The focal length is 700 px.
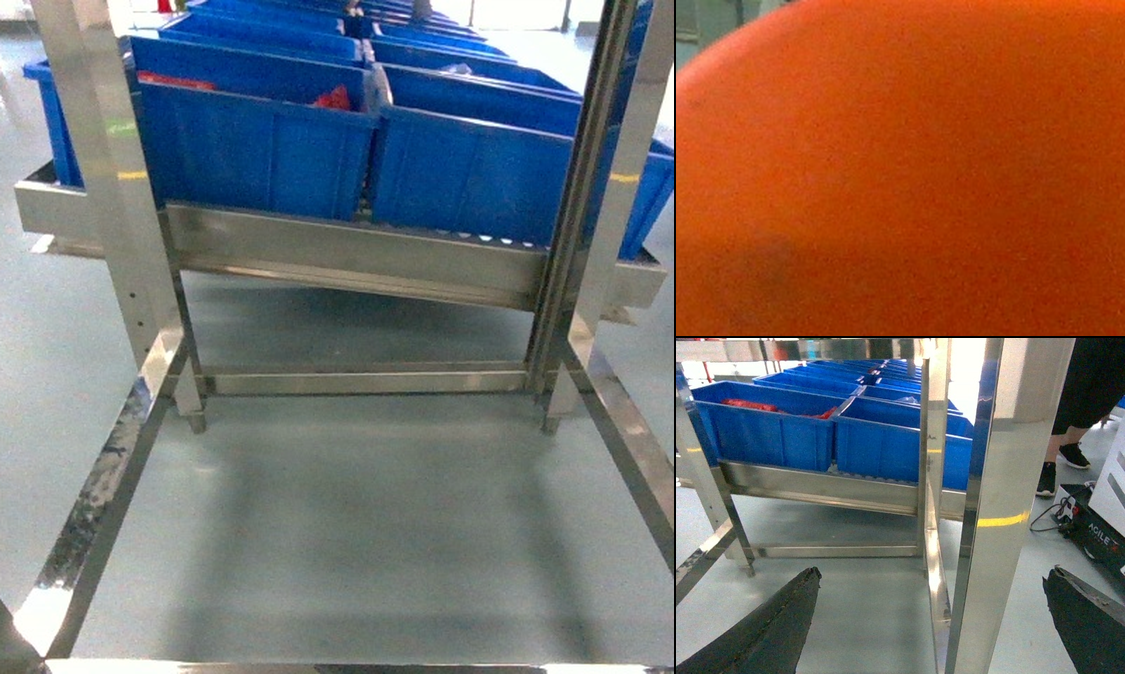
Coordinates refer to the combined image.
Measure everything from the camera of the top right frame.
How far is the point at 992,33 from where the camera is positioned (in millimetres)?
78

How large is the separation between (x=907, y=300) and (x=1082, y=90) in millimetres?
29

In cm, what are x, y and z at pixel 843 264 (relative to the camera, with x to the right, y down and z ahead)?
(-0.6, 0.9, 6.7)

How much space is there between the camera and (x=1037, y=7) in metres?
0.08

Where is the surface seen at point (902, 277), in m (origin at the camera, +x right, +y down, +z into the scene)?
(0.000, 0.010, 0.066)

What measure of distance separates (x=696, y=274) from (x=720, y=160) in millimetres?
12

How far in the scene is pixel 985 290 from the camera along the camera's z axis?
0.07 meters

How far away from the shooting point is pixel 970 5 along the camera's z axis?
0.267 ft

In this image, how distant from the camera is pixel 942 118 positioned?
0.07 metres

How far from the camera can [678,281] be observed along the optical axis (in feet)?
0.22

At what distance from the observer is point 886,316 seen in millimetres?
65

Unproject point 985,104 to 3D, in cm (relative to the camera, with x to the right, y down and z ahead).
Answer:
(0.9, -0.7, 7.3)

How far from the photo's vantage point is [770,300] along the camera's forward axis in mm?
66

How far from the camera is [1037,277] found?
6.7cm

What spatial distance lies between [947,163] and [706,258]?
0.03 m

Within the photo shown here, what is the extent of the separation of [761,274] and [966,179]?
0.071 ft
